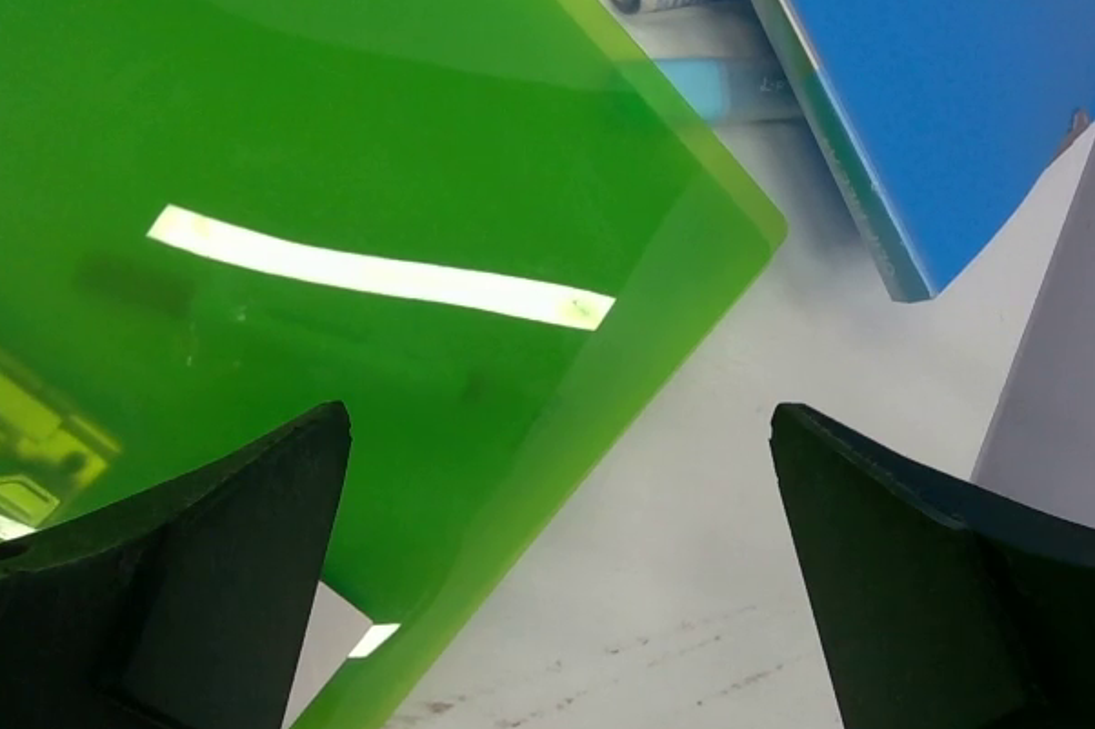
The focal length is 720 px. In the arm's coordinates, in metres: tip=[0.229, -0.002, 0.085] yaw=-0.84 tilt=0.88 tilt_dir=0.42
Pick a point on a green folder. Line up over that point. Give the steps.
Green folder: pixel (322, 140)
Spot straight below the gripper: (461, 376)
Error right in the image ~ -0.043 m
Error up in the image ~ 0.075 m
Image right, in the arm's axes = (cos(yaw), sin(yaw)) = (cos(-0.84), sin(-0.84)) = (0.667, -0.745)
Image up, in the arm's axes = (-sin(yaw), cos(yaw)) = (0.745, 0.667)
Move = error right * image right + error up * image up = -0.043 * (0.667, -0.745) + 0.075 * (0.745, 0.667) = (0.027, 0.082) m
Goal = tip + move = (0.229, -0.002) + (0.027, 0.082) = (0.256, 0.080) m
Length of the move = sqrt(0.027**2 + 0.082**2) = 0.086 m
Lined up before moving (within 0.02 m)? 0.086 >= 0.02, so no
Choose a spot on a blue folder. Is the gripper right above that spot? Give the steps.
Blue folder: pixel (932, 0)
Spot straight below the gripper: (461, 376)
Error right in the image ~ 0.166 m
Error up in the image ~ 0.133 m
Image right, in the arm's axes = (cos(yaw), sin(yaw)) = (cos(-0.84), sin(-0.84)) = (0.667, -0.745)
Image up, in the arm's axes = (-sin(yaw), cos(yaw)) = (0.745, 0.667)
Move = error right * image right + error up * image up = 0.166 * (0.667, -0.745) + 0.133 * (0.745, 0.667) = (0.210, -0.035) m
Goal = tip + move = (0.229, -0.002) + (0.210, -0.035) = (0.439, -0.037) m
Length of the move = sqrt(0.210**2 + (-0.035)**2) = 0.213 m
Lined up (within 0.02 m)? 0.213 >= 0.02, so no
